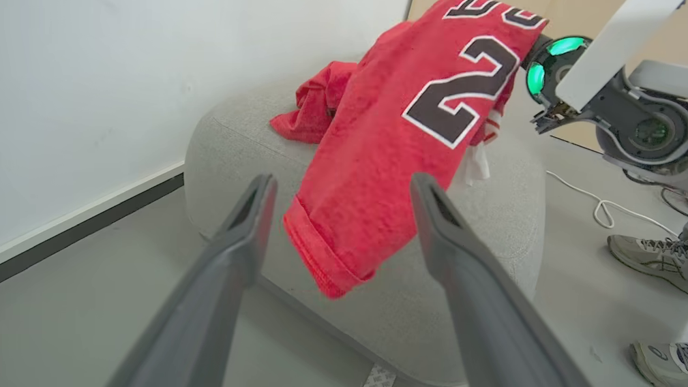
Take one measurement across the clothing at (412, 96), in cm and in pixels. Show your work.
True size: about 24.1 cm
Opposite edges: (290, 239), (495, 1)
Size in pixels = sqrt((495 - 290)^2 + (239 - 1)^2) = 314 px
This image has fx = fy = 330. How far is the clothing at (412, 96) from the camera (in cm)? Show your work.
Depth = focal length * true size / size in pixels = 330 * 24.1 / 314 = 25.3 cm
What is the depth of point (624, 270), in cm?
86.0
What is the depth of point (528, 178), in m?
0.50
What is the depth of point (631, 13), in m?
0.17
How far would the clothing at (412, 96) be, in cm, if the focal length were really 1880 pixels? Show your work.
Depth = focal length * true size / size in pixels = 1880 * 24.1 / 314 = 144.3 cm
